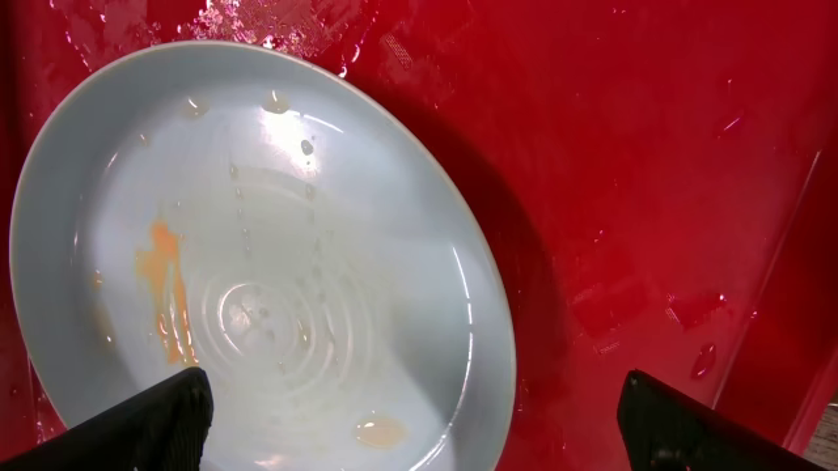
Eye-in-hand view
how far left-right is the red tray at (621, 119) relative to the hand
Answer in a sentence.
The TCP must translate sideways to align with the red tray at (621, 119), by 2.2 in right.
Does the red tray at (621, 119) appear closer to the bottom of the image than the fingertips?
No.
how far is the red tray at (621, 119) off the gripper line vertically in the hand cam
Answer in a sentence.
Looking through the wrist camera, the vertical separation between the gripper's forward line and the red tray at (621, 119) is 2.0 in up.
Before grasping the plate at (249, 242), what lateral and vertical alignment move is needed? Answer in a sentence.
Lining up the fingers on the plate at (249, 242) means moving them 2.3 in left and 0.2 in up.
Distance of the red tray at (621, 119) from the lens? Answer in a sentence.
The camera is separated from the red tray at (621, 119) by 4.6 in.
